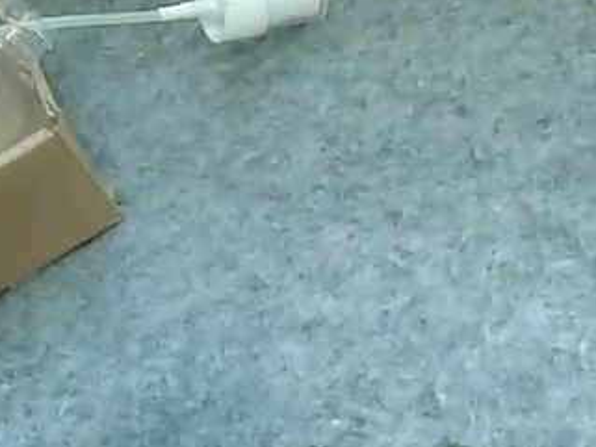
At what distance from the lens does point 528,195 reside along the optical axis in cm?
23.3

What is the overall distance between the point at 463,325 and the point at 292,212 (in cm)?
6.9

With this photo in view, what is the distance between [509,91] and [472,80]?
0.014 metres

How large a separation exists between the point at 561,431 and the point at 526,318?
3.3 cm

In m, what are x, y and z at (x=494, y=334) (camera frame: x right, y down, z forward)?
(0.050, 0.028, 0.209)

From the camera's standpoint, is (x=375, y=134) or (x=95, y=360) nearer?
(x=95, y=360)

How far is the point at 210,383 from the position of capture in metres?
0.228

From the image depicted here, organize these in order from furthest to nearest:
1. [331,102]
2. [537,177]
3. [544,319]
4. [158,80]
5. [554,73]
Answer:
1. [158,80]
2. [331,102]
3. [554,73]
4. [537,177]
5. [544,319]

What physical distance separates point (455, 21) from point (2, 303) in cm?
17.2

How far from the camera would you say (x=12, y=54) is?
10.12 inches

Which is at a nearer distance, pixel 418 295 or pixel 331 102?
pixel 418 295

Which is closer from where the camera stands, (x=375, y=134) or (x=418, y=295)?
(x=418, y=295)

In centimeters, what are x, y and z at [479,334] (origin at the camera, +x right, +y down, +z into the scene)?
(4.7, 2.8, 21.1)

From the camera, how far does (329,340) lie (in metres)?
0.224

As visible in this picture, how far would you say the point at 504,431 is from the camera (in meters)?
0.193

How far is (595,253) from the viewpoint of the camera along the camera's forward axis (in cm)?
21.5

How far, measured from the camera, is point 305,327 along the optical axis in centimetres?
22.9

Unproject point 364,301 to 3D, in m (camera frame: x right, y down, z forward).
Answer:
(0.018, 0.021, 0.229)

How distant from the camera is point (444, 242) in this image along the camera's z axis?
23.2 cm

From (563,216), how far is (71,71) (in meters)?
0.198

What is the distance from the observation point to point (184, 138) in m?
0.292

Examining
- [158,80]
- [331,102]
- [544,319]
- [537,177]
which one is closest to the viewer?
[544,319]

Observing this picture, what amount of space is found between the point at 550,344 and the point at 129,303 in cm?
12.4
